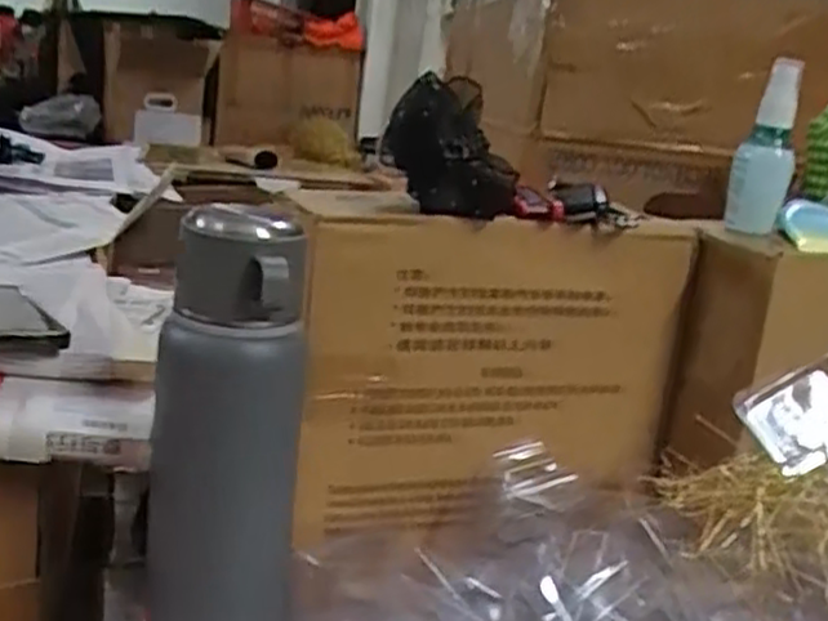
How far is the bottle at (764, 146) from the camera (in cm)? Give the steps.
Edge pixels: (785, 56), (749, 234)
Actual size ≈ 12.7 cm
Size in the image = √((785 − 749)² + (234 − 56)²) = 182 px
Focal length ≈ 900 px
Depth = focal length × actual size ÷ size in the image = 900 × 12.7 ÷ 182 = 62.8 cm
